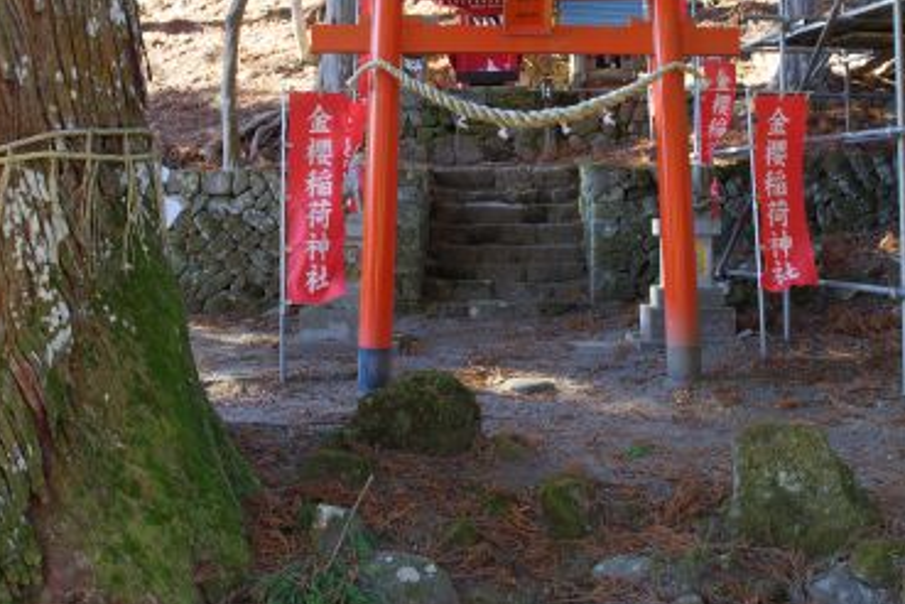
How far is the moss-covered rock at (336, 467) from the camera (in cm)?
430.1
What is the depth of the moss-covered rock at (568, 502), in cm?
422.7
